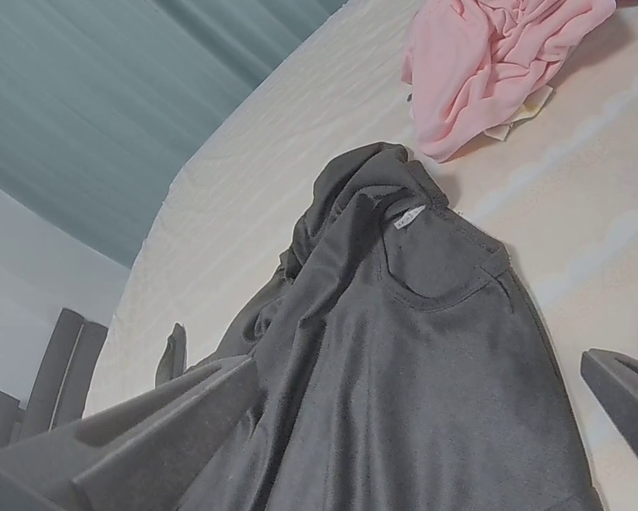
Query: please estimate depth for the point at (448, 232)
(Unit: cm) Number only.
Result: 24.0
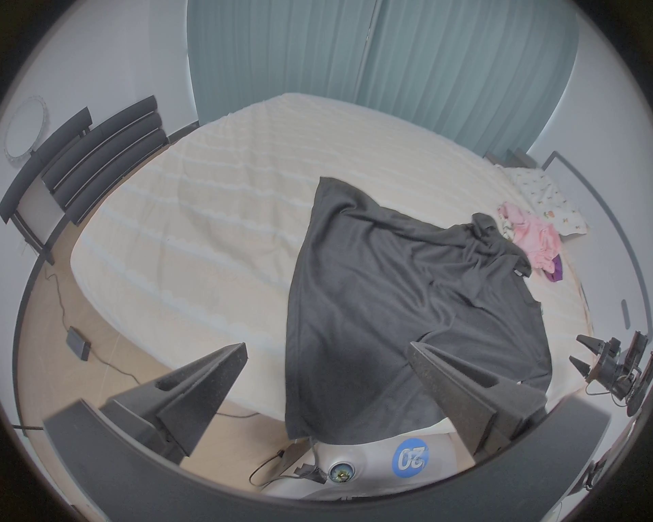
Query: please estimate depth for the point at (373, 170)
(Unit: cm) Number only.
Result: 41.3
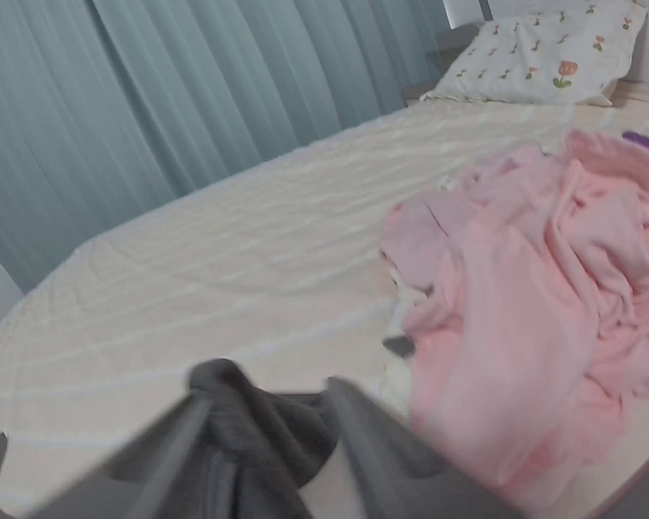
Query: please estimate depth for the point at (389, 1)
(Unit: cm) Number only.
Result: 104.3
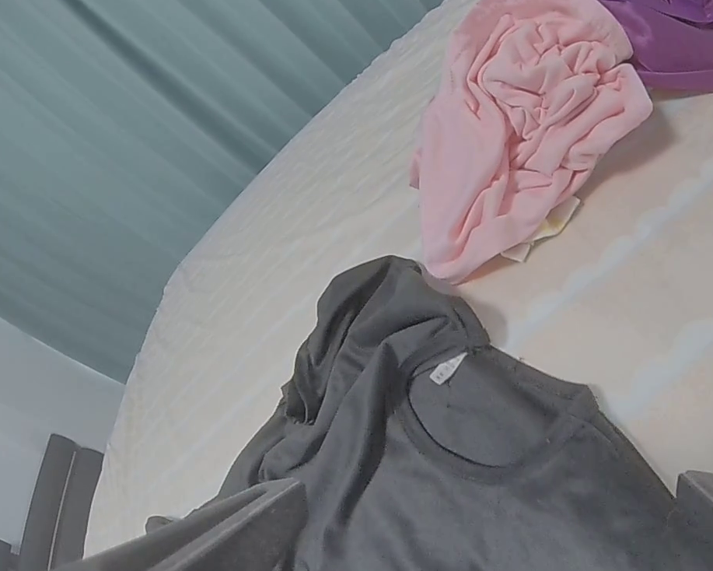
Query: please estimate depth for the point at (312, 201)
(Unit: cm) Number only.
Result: 70.6
